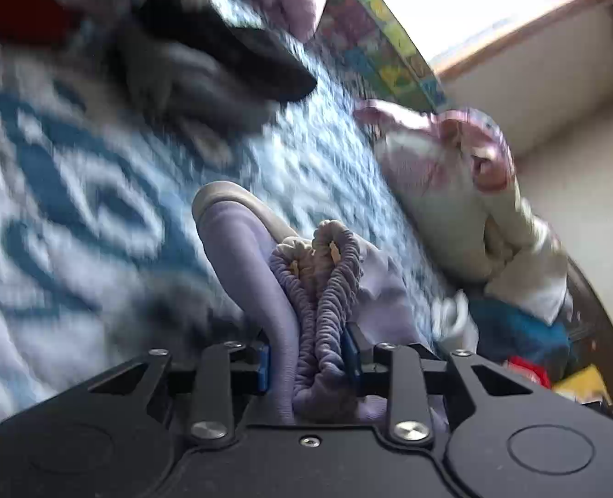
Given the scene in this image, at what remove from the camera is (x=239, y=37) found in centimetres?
28.7

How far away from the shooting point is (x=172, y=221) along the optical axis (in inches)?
9.27

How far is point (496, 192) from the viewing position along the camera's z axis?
83.5 cm

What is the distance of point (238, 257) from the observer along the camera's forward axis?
159 mm

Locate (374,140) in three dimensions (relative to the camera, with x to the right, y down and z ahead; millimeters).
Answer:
(251, -403, 1212)

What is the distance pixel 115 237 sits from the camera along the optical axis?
18.6 cm

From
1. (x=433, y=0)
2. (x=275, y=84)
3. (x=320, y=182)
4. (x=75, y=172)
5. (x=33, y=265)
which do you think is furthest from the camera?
(x=433, y=0)

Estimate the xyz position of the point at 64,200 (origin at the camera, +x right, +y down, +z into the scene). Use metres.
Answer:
(-0.142, -0.029, 0.163)

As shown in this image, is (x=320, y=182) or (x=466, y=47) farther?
(x=466, y=47)

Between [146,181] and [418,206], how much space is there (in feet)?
2.99

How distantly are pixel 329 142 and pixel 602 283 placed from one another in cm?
141.8

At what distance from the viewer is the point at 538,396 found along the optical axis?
0.06m

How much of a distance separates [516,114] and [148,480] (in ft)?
7.30

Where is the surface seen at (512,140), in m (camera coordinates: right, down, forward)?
(1.273, -0.677, 1.779)

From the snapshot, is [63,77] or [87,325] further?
[63,77]

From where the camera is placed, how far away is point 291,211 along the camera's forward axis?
0.40m

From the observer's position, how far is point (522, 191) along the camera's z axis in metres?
1.75

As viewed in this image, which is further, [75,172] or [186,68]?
[186,68]

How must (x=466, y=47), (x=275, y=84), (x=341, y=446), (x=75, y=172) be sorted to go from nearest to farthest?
(x=341, y=446)
(x=75, y=172)
(x=275, y=84)
(x=466, y=47)

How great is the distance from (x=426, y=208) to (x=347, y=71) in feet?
3.06

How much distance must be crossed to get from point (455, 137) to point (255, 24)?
0.67m

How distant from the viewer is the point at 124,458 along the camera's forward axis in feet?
0.16

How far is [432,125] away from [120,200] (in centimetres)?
102.0
